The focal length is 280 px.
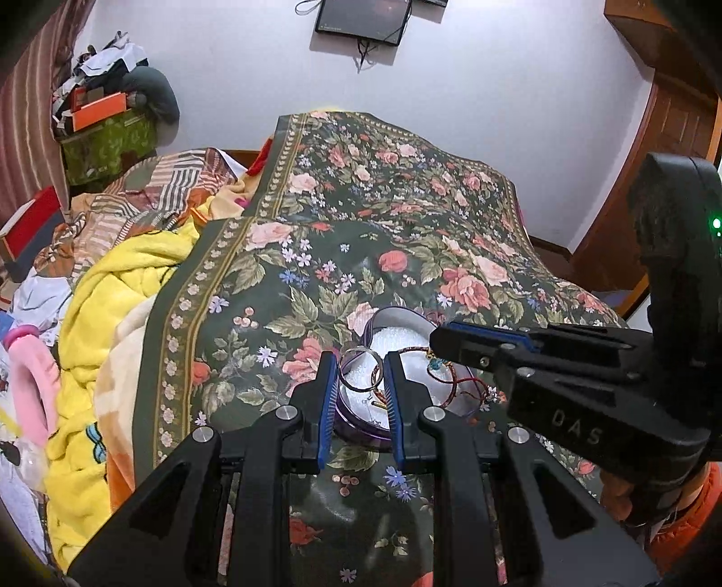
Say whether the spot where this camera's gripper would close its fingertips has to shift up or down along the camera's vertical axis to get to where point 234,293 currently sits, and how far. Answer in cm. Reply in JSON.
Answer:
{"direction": "up", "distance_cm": 3.3}

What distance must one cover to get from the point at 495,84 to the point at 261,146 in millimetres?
1282

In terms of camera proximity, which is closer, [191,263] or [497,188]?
[191,263]

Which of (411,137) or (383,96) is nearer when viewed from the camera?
(411,137)

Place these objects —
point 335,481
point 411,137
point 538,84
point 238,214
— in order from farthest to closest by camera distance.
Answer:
point 538,84 > point 411,137 > point 238,214 > point 335,481

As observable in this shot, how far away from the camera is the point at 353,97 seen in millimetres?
1104

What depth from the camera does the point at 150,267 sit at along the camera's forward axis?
0.258 metres

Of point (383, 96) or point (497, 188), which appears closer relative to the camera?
point (497, 188)

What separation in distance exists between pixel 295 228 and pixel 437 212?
25.6cm

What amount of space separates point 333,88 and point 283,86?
240 millimetres

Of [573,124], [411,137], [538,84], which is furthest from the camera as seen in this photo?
[573,124]

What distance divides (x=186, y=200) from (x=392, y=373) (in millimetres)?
752

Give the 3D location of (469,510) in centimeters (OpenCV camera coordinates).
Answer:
(2.2, 4.6, 4.1)

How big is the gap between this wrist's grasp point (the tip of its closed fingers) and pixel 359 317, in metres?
0.092

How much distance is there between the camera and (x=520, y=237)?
2.218 ft

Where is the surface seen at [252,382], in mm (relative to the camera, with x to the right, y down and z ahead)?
(-69, 57, 159)

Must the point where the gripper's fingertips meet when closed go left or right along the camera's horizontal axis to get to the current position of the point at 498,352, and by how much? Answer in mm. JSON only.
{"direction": "right", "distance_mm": 65}

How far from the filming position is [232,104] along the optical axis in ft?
3.389

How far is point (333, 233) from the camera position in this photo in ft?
0.893

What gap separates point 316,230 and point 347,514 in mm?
240

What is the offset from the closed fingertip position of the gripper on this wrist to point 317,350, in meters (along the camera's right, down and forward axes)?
(-0.031, 0.006, 0.057)

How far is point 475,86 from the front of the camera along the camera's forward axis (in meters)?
1.046

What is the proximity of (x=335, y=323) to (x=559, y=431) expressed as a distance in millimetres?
173

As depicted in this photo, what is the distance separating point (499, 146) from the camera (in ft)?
4.262

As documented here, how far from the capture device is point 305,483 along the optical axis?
0.122 m

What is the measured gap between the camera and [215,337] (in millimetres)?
169

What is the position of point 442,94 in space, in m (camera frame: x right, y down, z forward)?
(0.403, -0.982, 1.093)
